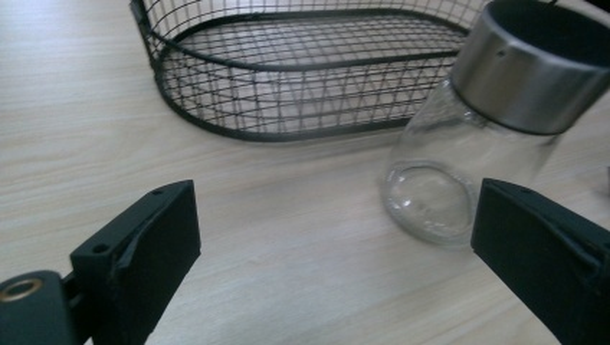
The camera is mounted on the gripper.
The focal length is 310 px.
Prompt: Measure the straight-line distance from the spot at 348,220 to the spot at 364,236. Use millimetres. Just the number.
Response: 12

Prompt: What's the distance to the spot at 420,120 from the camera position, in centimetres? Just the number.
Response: 15

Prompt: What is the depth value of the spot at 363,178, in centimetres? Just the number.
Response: 20

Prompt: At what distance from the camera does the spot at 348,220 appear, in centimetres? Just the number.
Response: 18

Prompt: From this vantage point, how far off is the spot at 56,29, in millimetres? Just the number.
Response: 268

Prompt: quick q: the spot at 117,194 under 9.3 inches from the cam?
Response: yes

